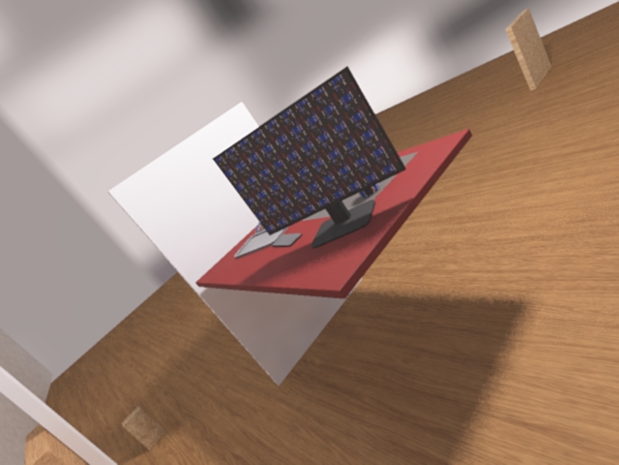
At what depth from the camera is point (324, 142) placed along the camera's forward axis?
113.2 centimetres

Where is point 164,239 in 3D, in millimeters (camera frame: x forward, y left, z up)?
(1740, 649, -33)

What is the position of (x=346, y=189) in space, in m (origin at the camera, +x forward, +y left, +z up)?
(1.191, -0.114, 0.132)

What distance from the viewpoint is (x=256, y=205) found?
131.4 cm

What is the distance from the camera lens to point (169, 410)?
2465 millimetres

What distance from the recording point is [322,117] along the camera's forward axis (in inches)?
43.08

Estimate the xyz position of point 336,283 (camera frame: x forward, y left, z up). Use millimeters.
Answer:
(971, -67, -127)

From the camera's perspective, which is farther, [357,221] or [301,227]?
[301,227]

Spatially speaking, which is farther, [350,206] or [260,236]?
[260,236]

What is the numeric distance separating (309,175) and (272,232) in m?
0.27

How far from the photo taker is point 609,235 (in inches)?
61.15

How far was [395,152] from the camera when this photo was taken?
1.09 m

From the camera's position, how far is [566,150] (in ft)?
7.40

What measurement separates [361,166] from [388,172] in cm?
8.1

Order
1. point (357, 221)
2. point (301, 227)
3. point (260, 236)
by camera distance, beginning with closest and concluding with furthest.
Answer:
point (357, 221) < point (301, 227) < point (260, 236)

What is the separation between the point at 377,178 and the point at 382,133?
13.7 centimetres

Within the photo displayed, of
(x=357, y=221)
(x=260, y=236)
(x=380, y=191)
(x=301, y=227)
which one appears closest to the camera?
(x=357, y=221)

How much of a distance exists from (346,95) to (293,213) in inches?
16.59

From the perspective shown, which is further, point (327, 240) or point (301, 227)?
point (301, 227)

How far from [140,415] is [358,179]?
193.3 cm

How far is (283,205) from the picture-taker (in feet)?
4.21

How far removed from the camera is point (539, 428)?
3.684 feet

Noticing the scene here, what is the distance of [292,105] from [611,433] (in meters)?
1.22
